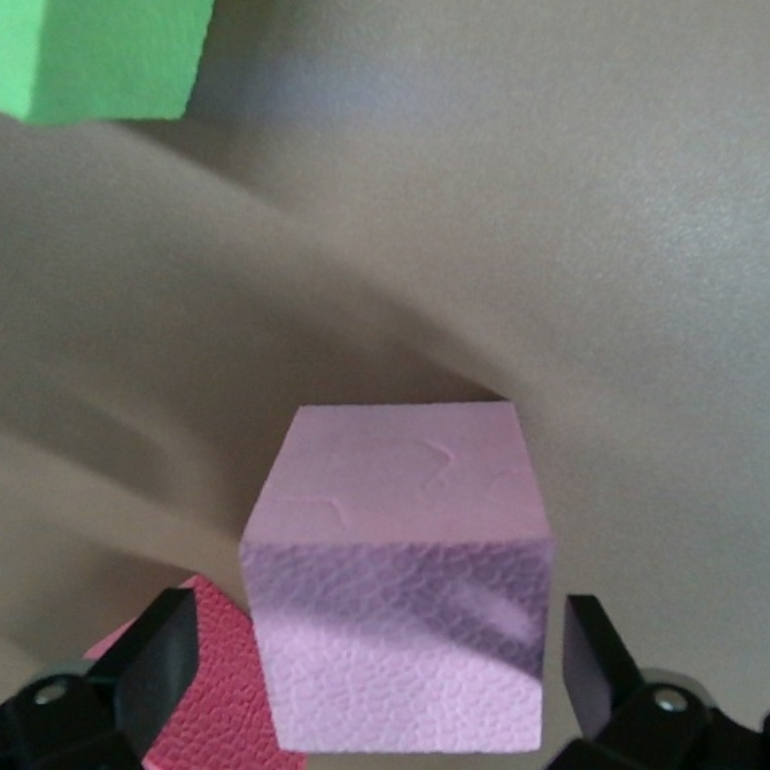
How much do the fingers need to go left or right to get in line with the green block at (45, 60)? 1.7 in to the left.
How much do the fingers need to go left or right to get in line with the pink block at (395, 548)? 0.2 in to the right.
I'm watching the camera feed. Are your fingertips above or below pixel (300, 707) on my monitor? In the image, the fingertips are above pixel (300, 707).
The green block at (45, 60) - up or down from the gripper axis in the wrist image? Move up in the image.
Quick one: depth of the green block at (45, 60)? Depth: 3.6 in.
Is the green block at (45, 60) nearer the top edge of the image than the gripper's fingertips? Yes.
